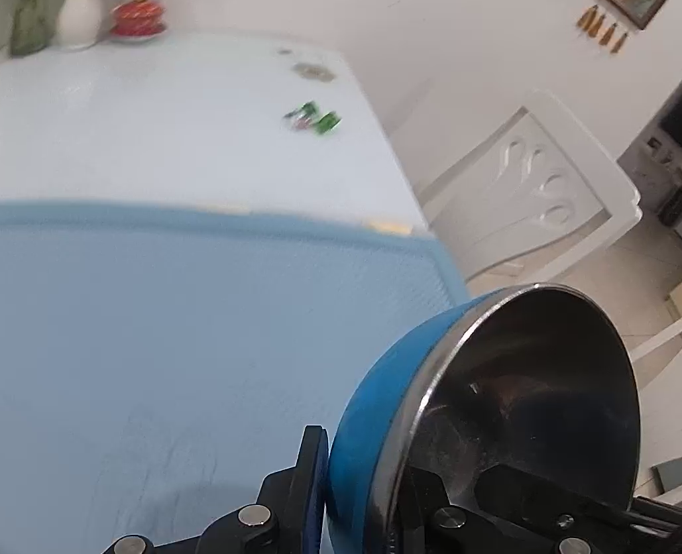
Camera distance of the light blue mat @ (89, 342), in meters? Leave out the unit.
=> 0.264
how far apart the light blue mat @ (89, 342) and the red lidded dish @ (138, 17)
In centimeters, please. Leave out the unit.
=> 64.6
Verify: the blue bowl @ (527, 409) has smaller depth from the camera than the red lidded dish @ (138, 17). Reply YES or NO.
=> YES.
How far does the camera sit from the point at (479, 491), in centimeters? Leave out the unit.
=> 12.3
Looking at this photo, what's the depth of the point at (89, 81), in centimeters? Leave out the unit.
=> 50.0
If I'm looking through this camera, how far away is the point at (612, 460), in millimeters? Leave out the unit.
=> 112
